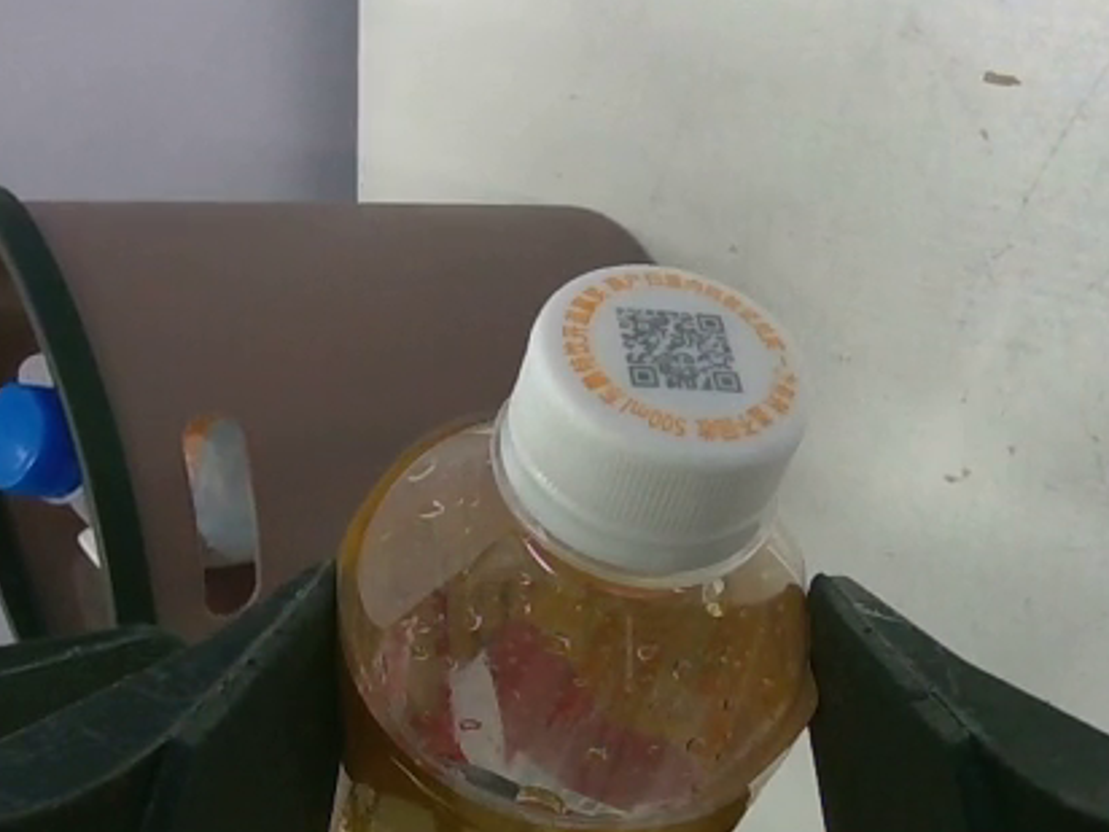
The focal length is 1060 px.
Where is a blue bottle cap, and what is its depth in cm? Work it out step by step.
Location: (14, 437)
Edges: (25, 386), (25, 496)
Apparent size = 496 - 386 = 110 px
Real size ≈ 3.0 cm
Depth = focal length · real size / apparent size = 1060 · 3.0 / 110 = 28.9 cm
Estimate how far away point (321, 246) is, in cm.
36.3
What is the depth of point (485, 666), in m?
0.112
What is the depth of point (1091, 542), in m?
0.337
